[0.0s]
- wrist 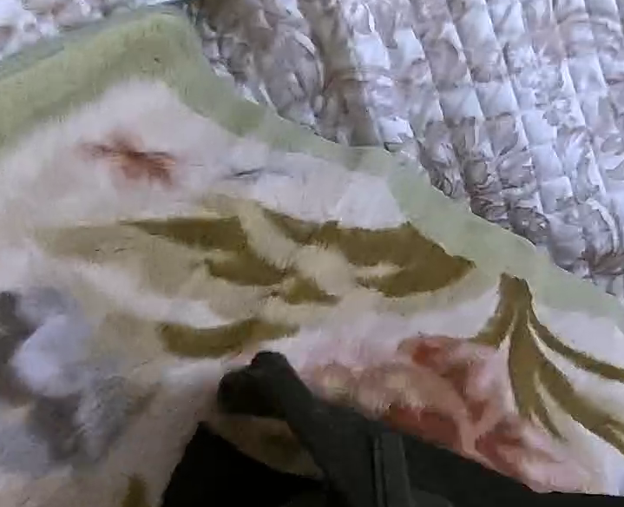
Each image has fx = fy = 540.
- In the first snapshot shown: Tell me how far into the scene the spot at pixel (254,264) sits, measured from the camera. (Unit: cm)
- It's 28.7 centimetres away.
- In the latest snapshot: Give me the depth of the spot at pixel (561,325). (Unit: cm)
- Roughly 39.8 centimetres.
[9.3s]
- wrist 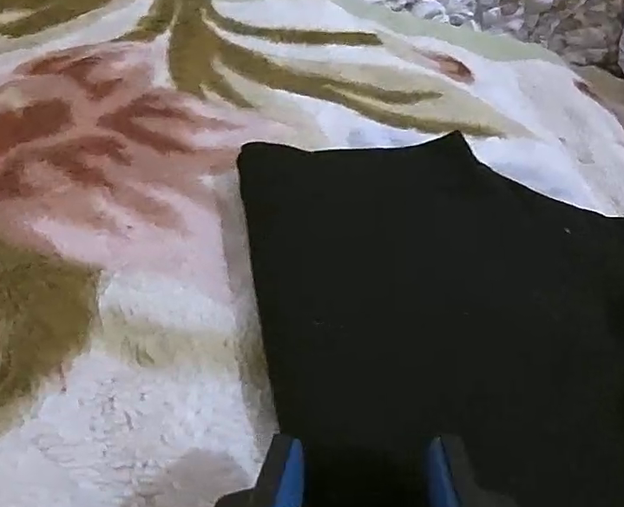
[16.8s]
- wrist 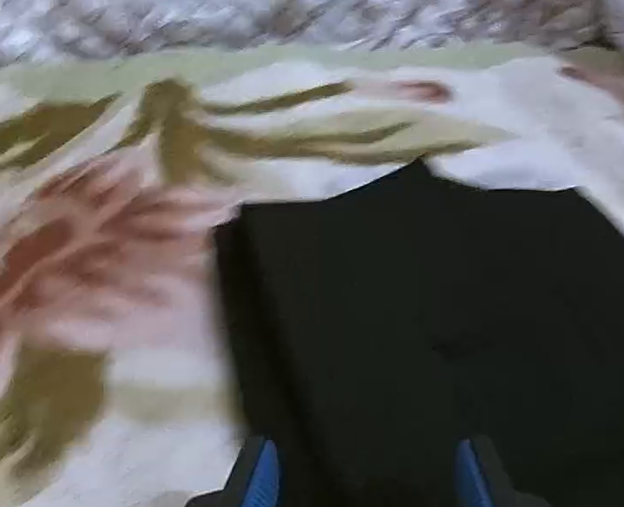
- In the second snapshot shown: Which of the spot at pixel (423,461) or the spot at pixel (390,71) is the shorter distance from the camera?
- The spot at pixel (423,461) is the nearer one.
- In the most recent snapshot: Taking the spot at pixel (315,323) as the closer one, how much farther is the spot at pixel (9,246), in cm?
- 7.4 centimetres behind.
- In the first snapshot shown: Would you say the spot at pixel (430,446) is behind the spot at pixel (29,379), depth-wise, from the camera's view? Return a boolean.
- true
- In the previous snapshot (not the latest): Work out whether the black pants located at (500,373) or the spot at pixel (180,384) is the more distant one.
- The black pants located at (500,373) is deeper.
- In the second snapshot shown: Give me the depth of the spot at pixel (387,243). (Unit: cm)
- Close to 20.2 centimetres.
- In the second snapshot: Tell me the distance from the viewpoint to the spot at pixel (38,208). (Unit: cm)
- About 17.1 centimetres from the camera.
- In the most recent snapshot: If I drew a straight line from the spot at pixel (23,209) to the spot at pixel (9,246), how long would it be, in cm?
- I get 3.4 centimetres.
